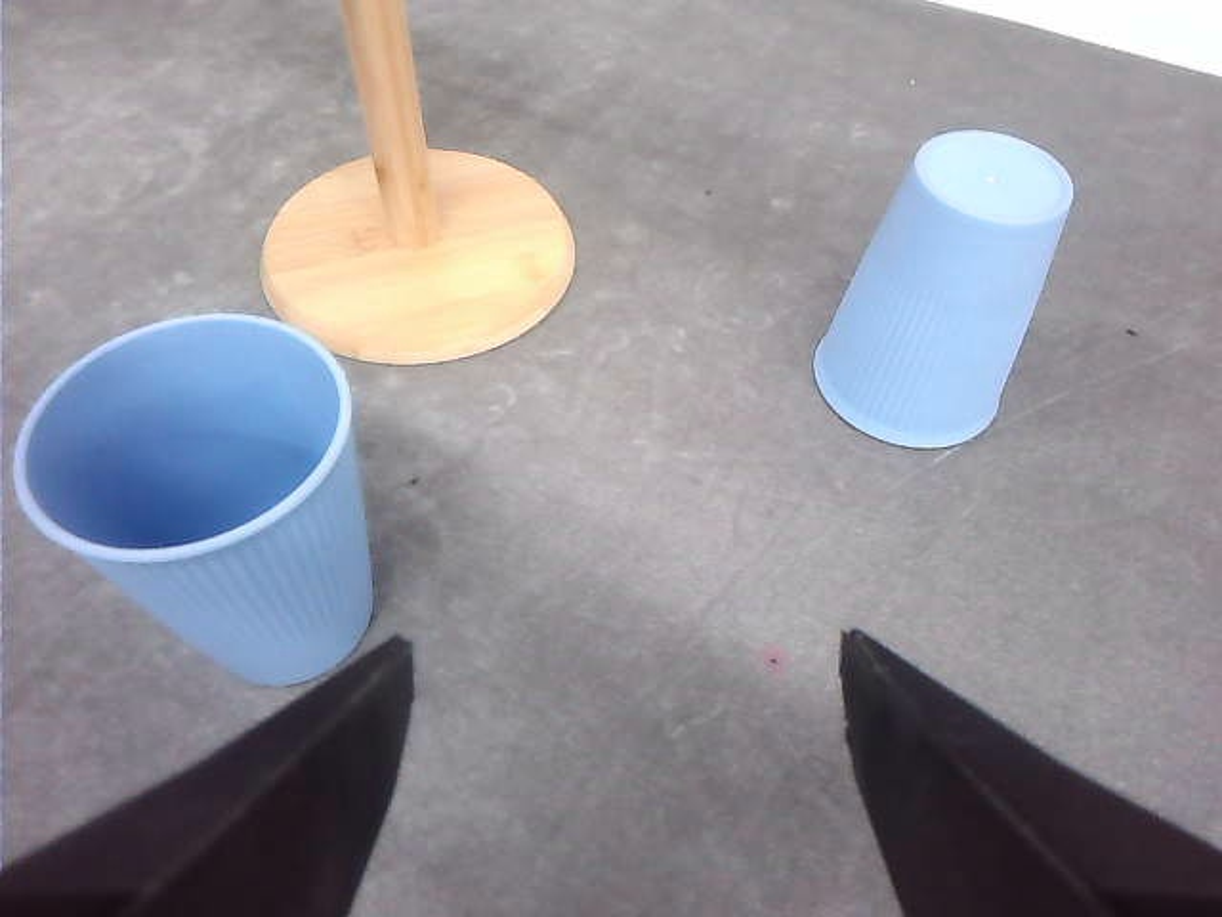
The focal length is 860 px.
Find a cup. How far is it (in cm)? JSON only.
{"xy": [188, 457], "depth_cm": 27.7}
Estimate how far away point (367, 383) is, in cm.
38.3
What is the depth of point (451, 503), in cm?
34.6
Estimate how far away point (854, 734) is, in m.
0.118
